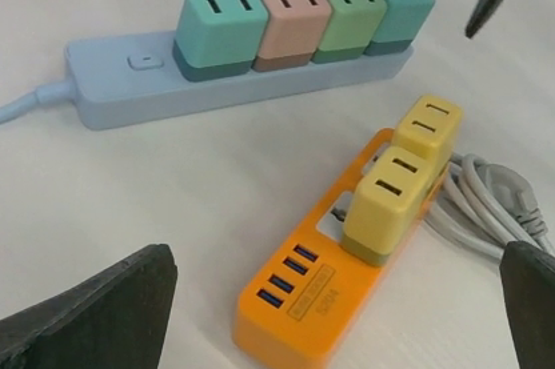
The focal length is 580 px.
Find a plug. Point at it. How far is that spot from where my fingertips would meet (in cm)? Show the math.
Where the fingertips would meet: at (337, 255), depth ~ 14.9 cm
Plug: at (224, 15), depth ~ 29.4 cm
Ahead = object depth - fingertip depth = 29.4 - 14.9 = 14.5 cm
Right of the fingertips ~ -5.9 cm
Down from the fingertips ~ -10.4 cm
Distance = sqrt(ahead**2 + right**2 + down**2) = sqrt(14.5**2 + (-5.9)**2 + (-10.4)**2) = 18.8 cm
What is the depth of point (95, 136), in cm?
31.0
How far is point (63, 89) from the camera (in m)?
0.300
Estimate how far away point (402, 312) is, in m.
0.326
